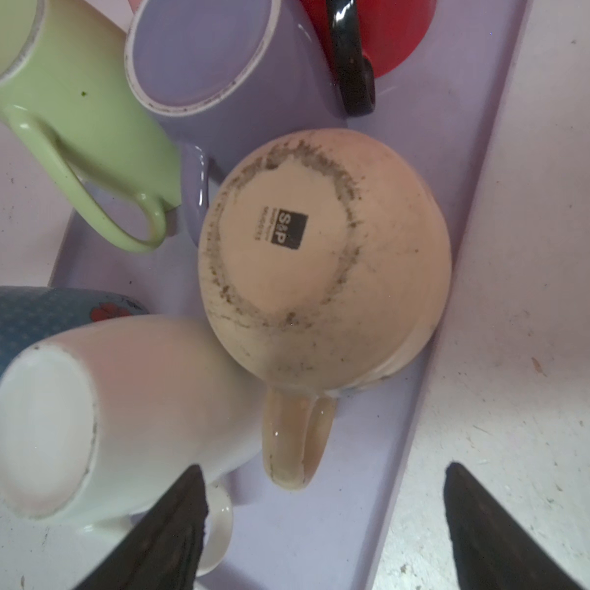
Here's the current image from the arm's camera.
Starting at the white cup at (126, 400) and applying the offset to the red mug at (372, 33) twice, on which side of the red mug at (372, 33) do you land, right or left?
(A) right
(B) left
(A)
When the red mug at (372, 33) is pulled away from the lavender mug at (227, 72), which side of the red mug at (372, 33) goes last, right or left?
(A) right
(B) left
(B)
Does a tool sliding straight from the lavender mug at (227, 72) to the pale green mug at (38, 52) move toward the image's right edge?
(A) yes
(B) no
(B)
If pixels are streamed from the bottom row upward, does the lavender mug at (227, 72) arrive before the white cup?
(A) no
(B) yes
(A)
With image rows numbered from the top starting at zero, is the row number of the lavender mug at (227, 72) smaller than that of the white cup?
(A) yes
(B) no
(A)
